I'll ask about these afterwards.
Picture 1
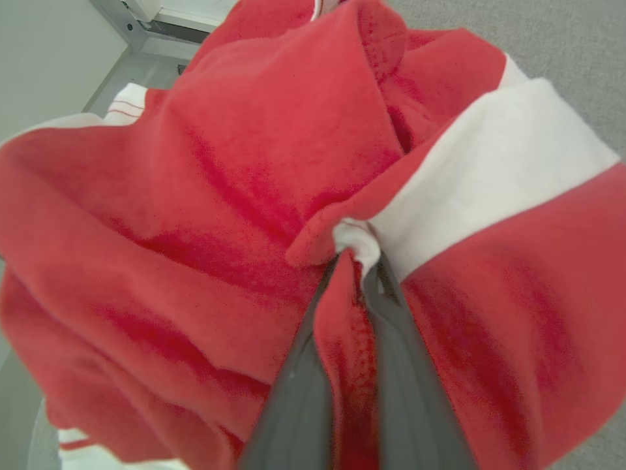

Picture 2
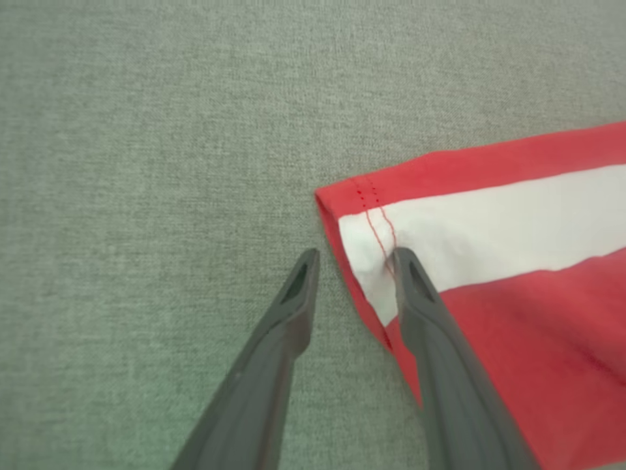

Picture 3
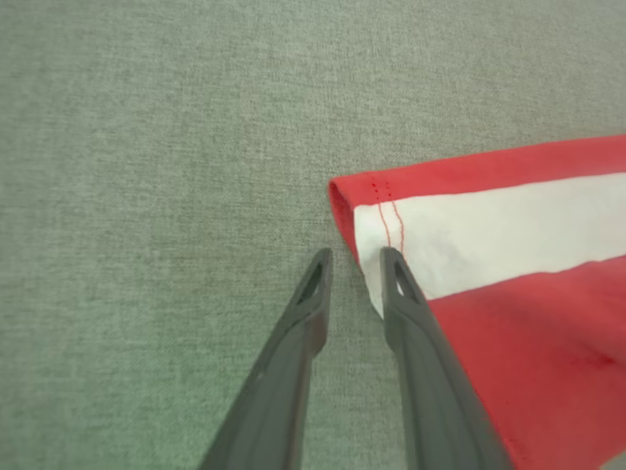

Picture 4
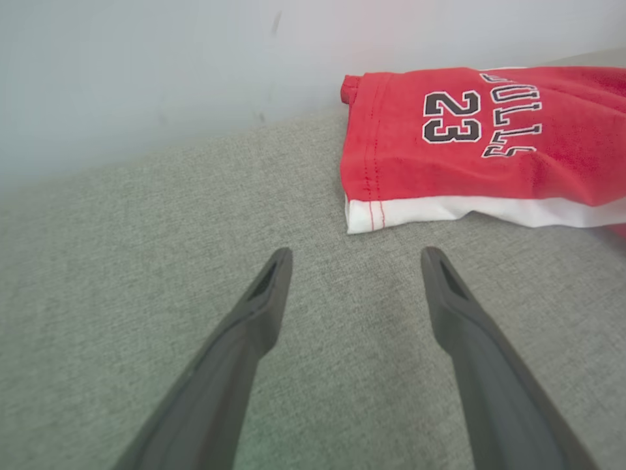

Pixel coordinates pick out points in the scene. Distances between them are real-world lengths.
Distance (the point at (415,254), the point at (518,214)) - 5.7 cm.
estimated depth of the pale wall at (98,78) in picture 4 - 28.7 cm.
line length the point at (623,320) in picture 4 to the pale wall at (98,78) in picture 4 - 39.5 cm.
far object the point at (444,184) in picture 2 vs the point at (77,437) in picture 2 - The point at (444,184) in picture 2.
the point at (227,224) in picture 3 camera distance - 11.5 cm.
